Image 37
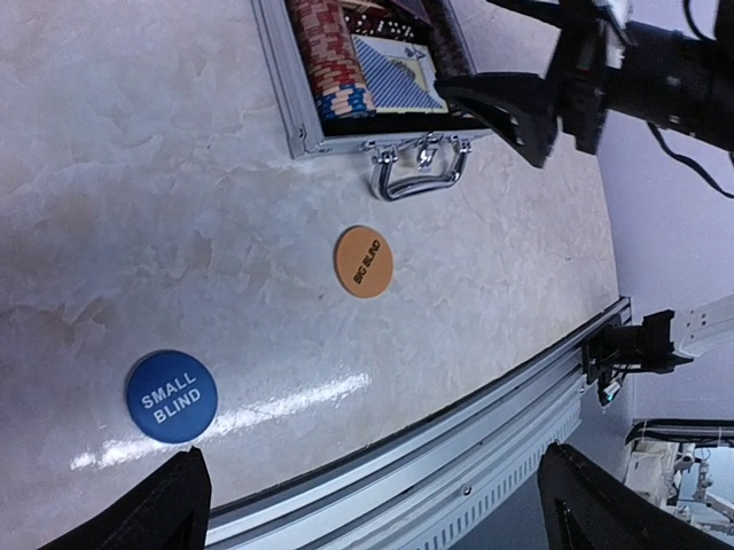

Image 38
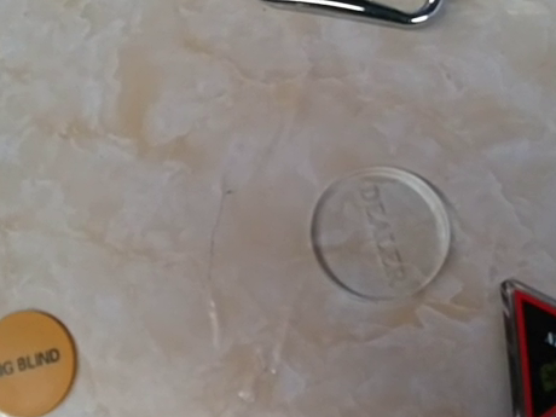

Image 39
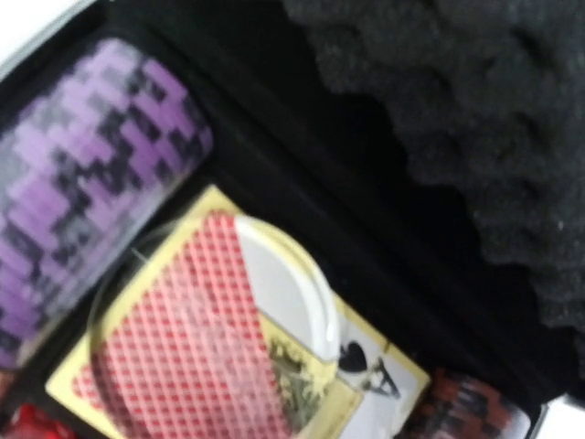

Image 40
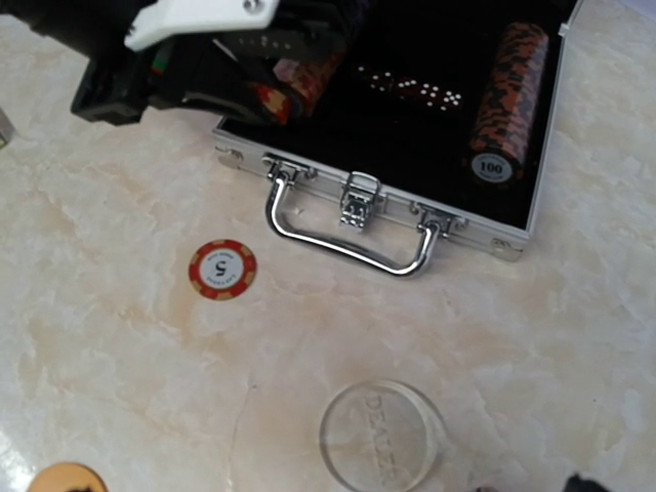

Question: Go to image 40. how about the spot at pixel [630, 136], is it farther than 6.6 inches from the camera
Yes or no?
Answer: yes

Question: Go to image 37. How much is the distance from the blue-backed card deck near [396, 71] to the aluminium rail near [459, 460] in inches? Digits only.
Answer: 12.7

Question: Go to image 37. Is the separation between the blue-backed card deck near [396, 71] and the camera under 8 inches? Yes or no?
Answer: no

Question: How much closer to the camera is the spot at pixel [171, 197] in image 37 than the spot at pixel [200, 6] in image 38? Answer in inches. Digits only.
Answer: 4.7

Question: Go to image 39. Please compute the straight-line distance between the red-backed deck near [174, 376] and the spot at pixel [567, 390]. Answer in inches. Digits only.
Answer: 5.2

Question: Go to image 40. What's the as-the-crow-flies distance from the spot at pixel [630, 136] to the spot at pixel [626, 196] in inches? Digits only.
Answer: 2.4

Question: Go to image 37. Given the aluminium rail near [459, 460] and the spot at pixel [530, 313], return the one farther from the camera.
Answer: spot at pixel [530, 313]

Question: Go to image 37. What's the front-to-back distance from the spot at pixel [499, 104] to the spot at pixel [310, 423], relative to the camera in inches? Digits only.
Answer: 1.2

